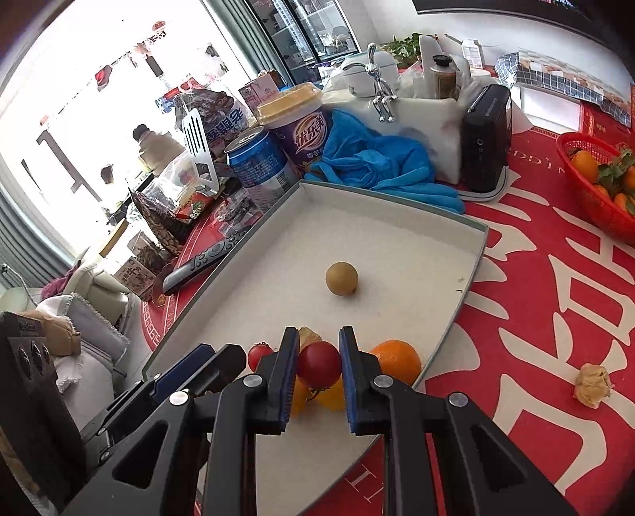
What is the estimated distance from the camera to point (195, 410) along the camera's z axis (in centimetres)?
6.5

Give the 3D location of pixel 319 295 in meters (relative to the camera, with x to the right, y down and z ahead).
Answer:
(0.000, 0.021, 0.210)

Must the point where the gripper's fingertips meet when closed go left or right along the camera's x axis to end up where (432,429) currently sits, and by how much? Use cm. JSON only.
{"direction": "right", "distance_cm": 3.7}

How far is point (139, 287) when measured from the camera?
18.37 inches

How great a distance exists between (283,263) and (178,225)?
303 millimetres

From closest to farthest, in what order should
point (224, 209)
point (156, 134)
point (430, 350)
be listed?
point (430, 350) → point (224, 209) → point (156, 134)

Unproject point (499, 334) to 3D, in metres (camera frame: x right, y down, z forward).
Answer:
(0.125, 0.044, 0.133)

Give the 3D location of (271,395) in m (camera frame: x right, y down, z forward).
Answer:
(-0.016, 0.042, 0.073)

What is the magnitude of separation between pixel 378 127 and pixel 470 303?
19.9 cm

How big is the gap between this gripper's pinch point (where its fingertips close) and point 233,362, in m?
0.054

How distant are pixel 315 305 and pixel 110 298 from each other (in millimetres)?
1471

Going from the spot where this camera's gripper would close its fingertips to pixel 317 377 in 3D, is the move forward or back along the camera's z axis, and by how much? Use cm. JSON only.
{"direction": "back", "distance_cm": 2.6}

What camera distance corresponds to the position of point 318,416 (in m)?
0.150

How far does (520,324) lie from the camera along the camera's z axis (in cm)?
12.8

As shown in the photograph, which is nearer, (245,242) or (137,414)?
(137,414)

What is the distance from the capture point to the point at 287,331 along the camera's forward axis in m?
0.113

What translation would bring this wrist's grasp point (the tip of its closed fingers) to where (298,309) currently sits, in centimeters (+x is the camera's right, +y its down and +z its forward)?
(-2.0, -0.3, 8.1)

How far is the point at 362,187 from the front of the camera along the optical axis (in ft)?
0.787

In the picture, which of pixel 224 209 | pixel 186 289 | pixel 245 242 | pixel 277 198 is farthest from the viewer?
pixel 224 209

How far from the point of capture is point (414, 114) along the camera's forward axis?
18.5 centimetres

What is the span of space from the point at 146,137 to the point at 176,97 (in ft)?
5.882

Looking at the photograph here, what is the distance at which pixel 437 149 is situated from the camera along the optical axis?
0.658 ft

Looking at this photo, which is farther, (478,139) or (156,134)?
(156,134)

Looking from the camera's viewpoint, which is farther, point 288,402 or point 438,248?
point 438,248

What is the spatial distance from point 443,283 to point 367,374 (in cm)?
11.9

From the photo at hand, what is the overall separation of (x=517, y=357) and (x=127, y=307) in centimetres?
173.7

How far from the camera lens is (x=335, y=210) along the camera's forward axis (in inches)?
10.43
